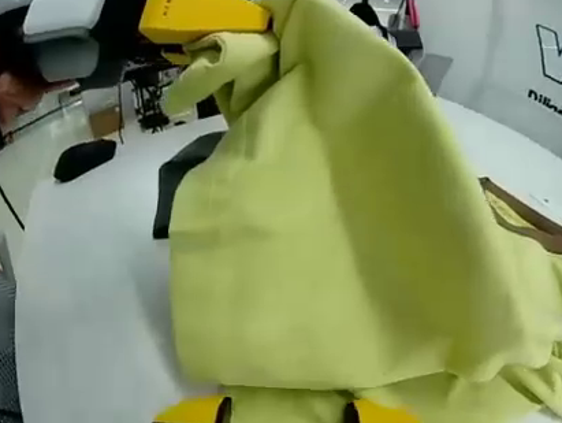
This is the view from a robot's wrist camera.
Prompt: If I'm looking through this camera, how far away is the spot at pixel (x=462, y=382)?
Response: 0.105 metres

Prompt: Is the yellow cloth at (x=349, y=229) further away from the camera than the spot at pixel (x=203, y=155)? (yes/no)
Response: no

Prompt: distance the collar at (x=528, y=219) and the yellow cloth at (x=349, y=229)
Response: 0.269 metres

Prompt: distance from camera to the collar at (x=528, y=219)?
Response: 0.228 metres

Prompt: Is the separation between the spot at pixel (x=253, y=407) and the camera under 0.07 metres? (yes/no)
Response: no

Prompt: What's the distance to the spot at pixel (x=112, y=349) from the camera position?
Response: 0.124 metres

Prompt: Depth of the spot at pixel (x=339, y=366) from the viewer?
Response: 0.098 metres

